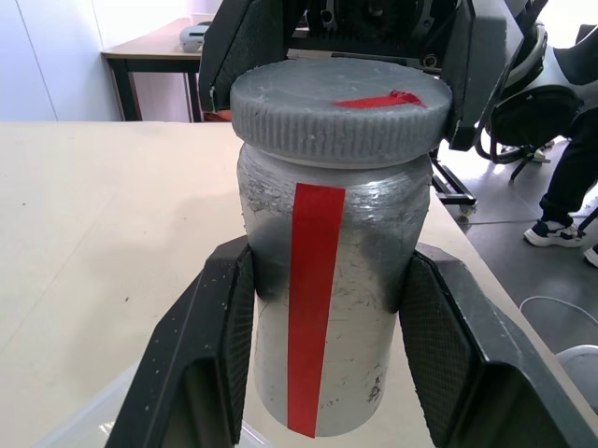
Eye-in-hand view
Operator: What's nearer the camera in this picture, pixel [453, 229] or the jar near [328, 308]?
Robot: That would be the jar near [328, 308].
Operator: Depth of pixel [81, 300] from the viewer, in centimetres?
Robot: I'd say 29.2 cm.
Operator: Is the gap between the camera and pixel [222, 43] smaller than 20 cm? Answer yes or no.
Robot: Yes
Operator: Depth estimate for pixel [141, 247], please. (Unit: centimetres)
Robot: Estimated at 35.0 cm.
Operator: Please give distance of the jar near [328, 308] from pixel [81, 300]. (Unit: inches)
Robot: Somewhere around 11.0 in.
